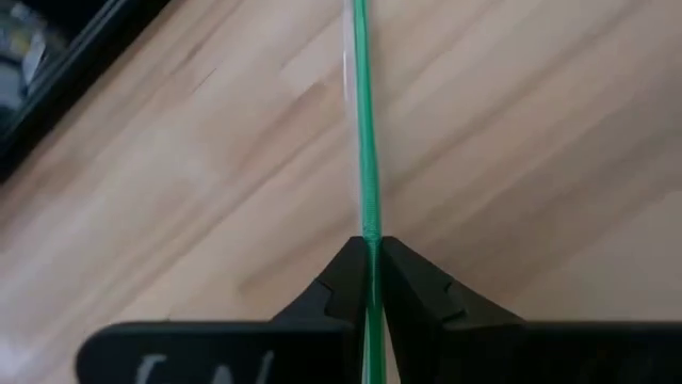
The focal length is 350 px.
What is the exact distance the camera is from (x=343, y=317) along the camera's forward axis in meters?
0.060

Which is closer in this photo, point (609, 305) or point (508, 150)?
point (609, 305)

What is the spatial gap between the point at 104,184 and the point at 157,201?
0.166ft

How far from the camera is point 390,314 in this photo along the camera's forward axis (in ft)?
0.300

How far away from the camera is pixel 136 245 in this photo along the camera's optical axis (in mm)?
175

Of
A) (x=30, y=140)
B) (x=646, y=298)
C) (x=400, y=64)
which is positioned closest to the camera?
(x=646, y=298)

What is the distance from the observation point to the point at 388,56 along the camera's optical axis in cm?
14.2

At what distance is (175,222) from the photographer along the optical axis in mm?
168

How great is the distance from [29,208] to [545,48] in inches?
12.12

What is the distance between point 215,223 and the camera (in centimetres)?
15.7

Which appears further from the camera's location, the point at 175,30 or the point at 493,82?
the point at 175,30

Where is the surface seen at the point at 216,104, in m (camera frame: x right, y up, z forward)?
(-0.066, 0.047, 0.178)

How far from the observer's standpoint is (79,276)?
7.41 inches

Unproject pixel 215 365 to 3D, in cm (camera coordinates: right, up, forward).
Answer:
(-1.3, -1.8, 3.6)

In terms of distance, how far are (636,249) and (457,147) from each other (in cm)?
5.7

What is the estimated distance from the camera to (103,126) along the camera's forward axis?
0.218m

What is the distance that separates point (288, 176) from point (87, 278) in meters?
0.132

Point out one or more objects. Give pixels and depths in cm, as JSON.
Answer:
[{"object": "thin green utensil", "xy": [361, 128], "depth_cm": 13.3}]
